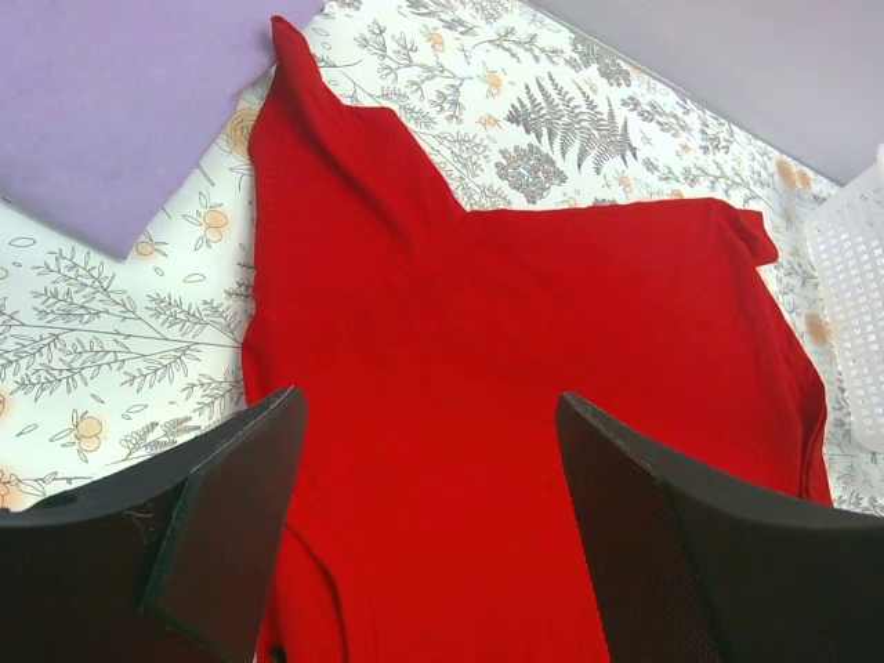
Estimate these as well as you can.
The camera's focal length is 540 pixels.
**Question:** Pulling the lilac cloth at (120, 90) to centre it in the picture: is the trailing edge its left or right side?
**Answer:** left

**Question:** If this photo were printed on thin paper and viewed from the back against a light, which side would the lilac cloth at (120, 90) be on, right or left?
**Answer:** right

